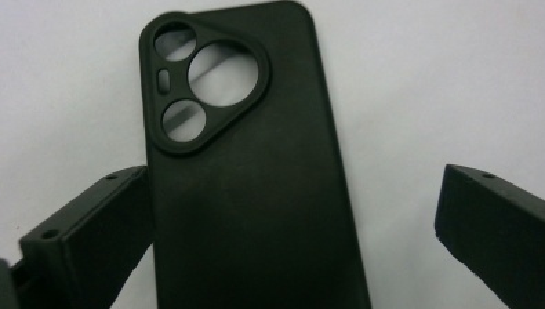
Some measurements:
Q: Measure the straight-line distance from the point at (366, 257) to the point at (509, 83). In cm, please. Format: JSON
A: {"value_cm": 10.1}
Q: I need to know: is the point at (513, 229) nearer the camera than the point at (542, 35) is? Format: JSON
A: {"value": true}
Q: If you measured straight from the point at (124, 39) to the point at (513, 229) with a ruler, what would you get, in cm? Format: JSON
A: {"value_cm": 15.6}
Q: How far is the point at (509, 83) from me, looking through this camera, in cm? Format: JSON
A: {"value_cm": 13.3}
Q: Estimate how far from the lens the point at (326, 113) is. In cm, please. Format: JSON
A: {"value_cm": 12.2}
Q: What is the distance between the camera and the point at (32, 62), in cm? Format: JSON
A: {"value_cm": 13.3}
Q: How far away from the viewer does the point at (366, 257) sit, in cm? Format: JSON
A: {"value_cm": 11.7}
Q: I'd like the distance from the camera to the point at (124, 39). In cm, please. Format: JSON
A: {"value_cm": 13.6}
